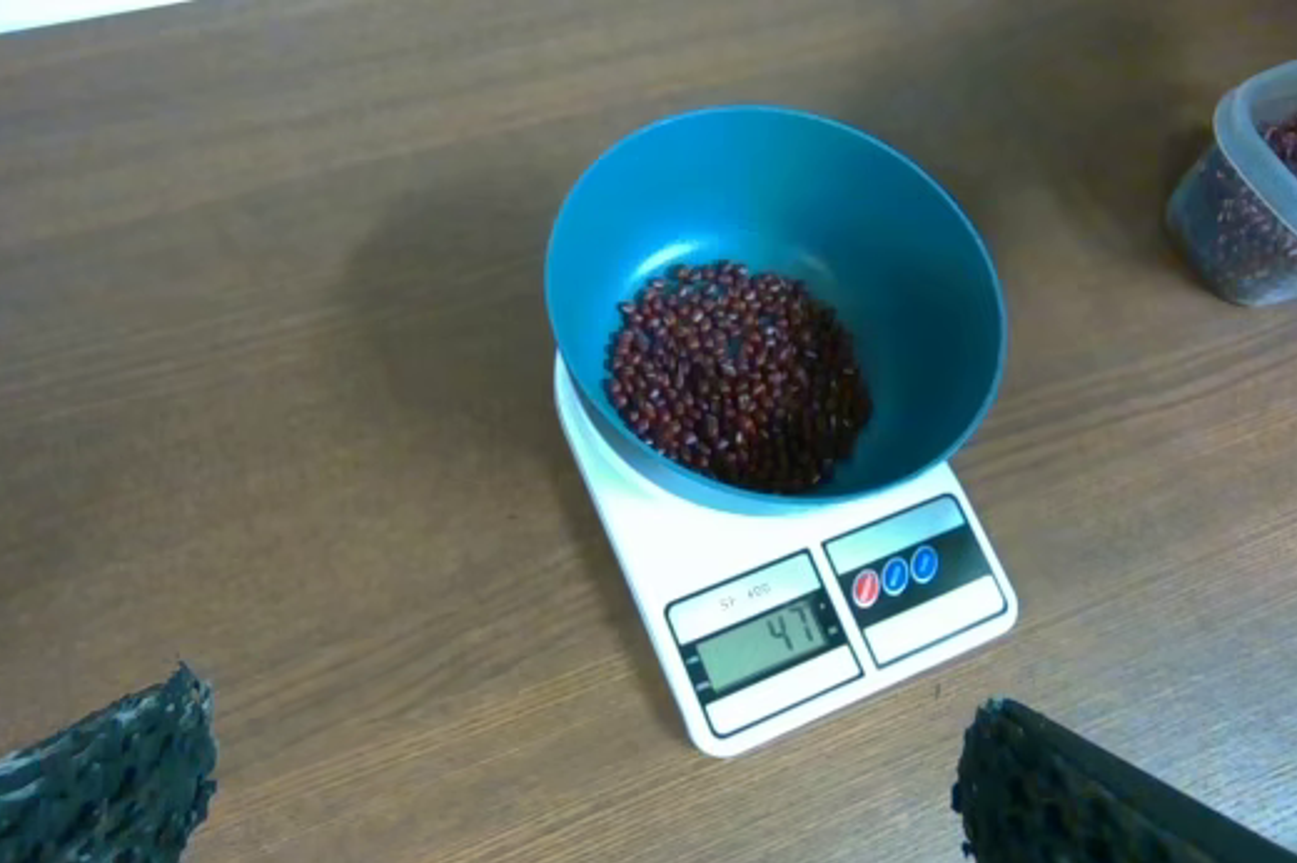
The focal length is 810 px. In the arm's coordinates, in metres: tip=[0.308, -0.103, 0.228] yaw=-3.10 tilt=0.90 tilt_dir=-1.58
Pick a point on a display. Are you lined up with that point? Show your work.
Display: at (779, 637)
Going straight down, the gripper lands at: (554, 804)
Offset right in the picture ≈ 0.088 m
Offset up in the picture ≈ 0.062 m
Picture right, in the arm's axes = (cos(yaw), sin(yaw)) = (cos(-3.10), sin(-3.10)) = (-0.999, -0.042)
Picture up, in the arm's axes = (-sin(yaw), cos(yaw)) = (0.042, -0.999)
Move = offset right * picture right + offset up * picture up = 0.088 * (-0.999, -0.042) + 0.062 * (0.042, -0.999) = (-0.085, -0.066) m
New position = tip + move = (0.308, -0.103) + (-0.085, -0.066) = (0.223, -0.169) m
Length of the move = sqrt((-0.085)^2 + (-0.066)^2) = 0.108 m
Lined up (within 0.02 m)? 0.108 >= 0.02, so no
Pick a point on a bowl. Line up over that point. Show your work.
Bowl: at (756, 185)
Going straight down, the gripper lands at: (554, 804)
Offset right in the picture ≈ 0.079 m
Offset up in the picture ≈ 0.244 m
Picture right, in the arm's axes = (cos(yaw), sin(yaw)) = (cos(-3.10), sin(-3.10)) = (-0.999, -0.042)
Picture up, in the arm's axes = (-sin(yaw), cos(yaw)) = (0.042, -0.999)
Move = offset right * picture right + offset up * picture up = 0.079 * (-0.999, -0.042) + 0.244 * (0.042, -0.999) = (-0.069, -0.247) m
New position = tip + move = (0.308, -0.103) + (-0.069, -0.247) = (0.239, -0.350) m
Length of the move = sqrt((-0.069)^2 + (-0.247)^2) = 0.256 m
Lined up before the move (within 0.02 m)? 0.256 >= 0.02, so no
